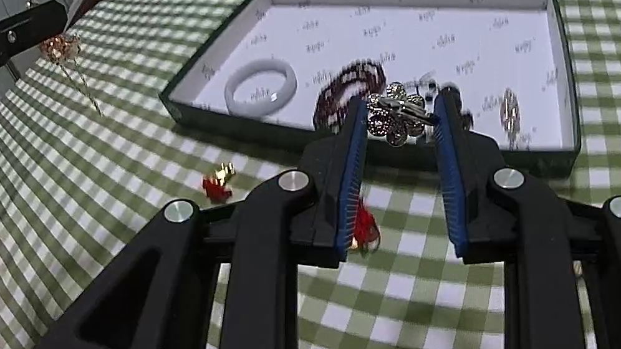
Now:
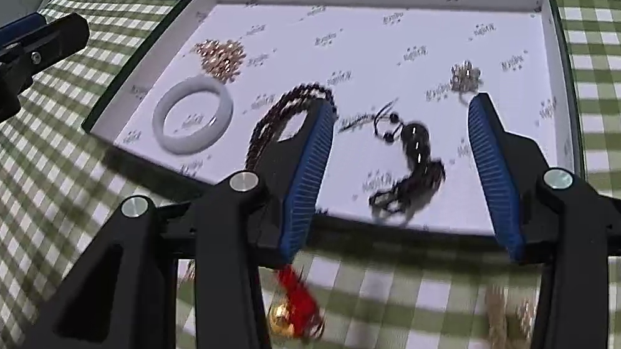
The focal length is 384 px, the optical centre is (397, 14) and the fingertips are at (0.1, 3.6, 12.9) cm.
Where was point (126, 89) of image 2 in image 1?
[197, 70]
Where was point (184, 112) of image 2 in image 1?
[252, 87]
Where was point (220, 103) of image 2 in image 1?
[285, 79]
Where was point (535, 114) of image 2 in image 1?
[542, 83]
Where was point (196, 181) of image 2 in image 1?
[273, 128]
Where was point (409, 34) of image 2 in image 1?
[441, 27]
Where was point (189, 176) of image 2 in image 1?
[271, 123]
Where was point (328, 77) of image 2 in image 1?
[378, 57]
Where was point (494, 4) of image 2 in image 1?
[509, 3]
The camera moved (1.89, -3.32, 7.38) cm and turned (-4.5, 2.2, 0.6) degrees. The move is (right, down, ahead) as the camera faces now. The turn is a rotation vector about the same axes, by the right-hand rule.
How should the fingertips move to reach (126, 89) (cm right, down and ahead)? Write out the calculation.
Same point in image 1: (197, 70)
Lens distortion: too large to triangulate
Depth ≈ 25.5 cm
Right of the camera ≈ -22.5 cm
Down from the camera ≈ 6.3 cm
From the fingertips = (right, down, depth) − fingertips = (-22.5, 6.3, 25.5) − (0.1, 3.6, 12.9) = (-22.6, 2.7, 12.6) cm
Is that point where the fingertips would close? no
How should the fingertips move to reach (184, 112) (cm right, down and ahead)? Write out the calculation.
Same point in image 1: (252, 87)
Lens distortion: too large to triangulate
Depth ≈ 25.9 cm
Right of the camera ≈ -16.7 cm
Down from the camera ≈ 7.7 cm
From the fingertips = (right, down, depth) − fingertips = (-16.7, 7.7, 25.9) − (0.1, 3.6, 12.9) = (-16.8, 4.1, 13.0) cm
Is that point where the fingertips would close? no
